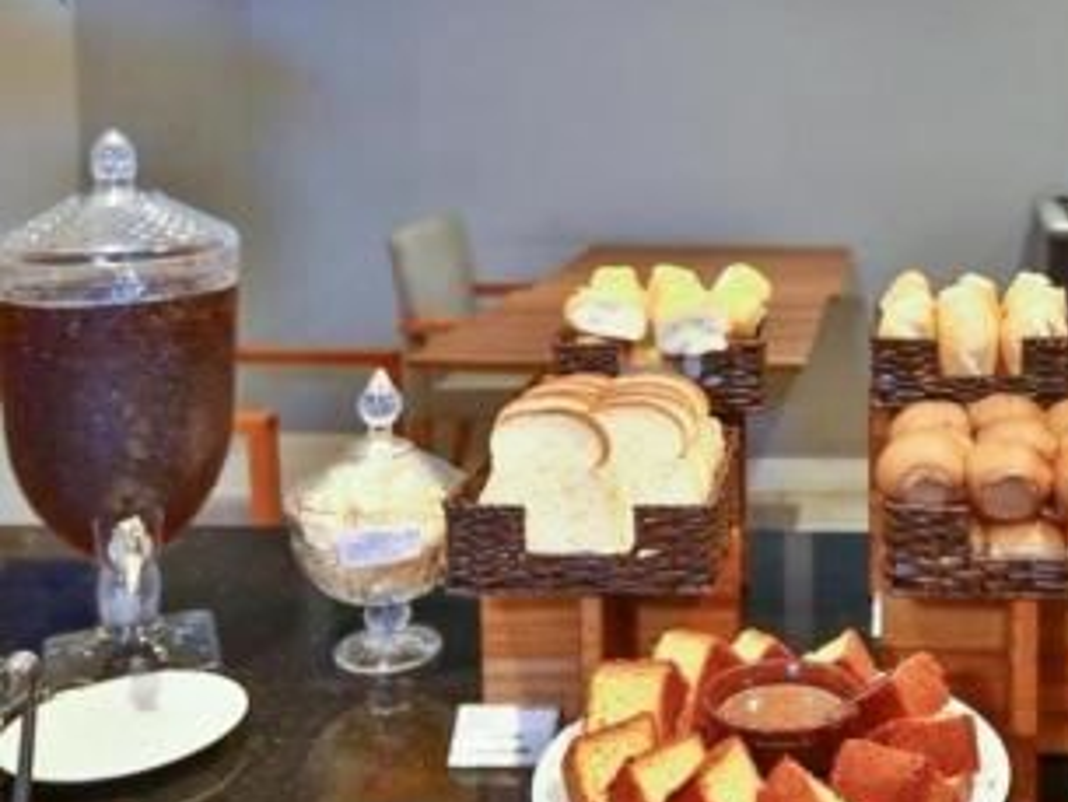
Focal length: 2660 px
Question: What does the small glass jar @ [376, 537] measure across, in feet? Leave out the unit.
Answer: 0.4

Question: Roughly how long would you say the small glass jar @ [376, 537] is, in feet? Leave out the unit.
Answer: 0.8

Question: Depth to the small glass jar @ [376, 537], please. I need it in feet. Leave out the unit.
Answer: 7.0

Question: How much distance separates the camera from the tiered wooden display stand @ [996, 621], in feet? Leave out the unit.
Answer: 6.4

